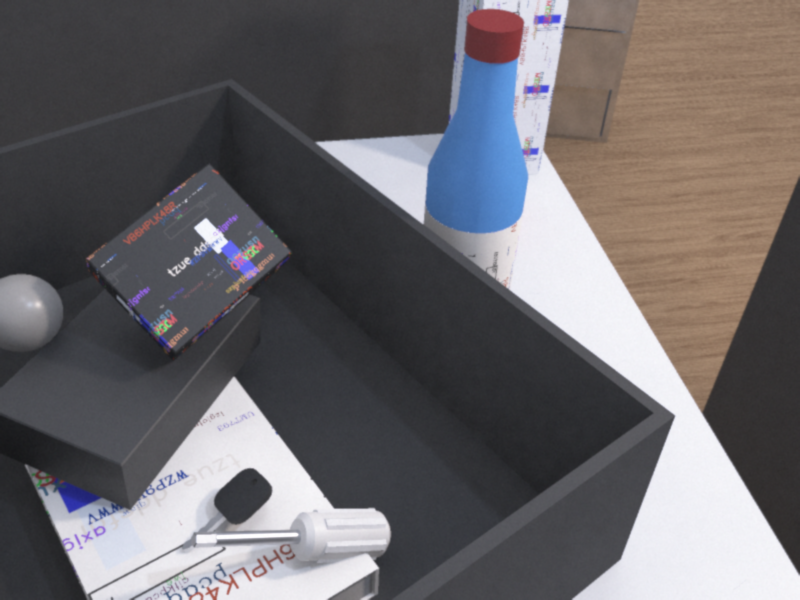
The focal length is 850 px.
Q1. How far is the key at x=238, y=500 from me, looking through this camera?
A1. 0.438 metres

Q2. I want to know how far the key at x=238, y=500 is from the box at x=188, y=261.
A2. 0.130 metres

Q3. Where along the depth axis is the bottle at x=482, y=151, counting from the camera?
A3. 0.472 metres

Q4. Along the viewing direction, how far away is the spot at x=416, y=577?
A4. 0.453 metres

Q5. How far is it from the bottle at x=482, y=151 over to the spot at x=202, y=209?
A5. 0.158 metres

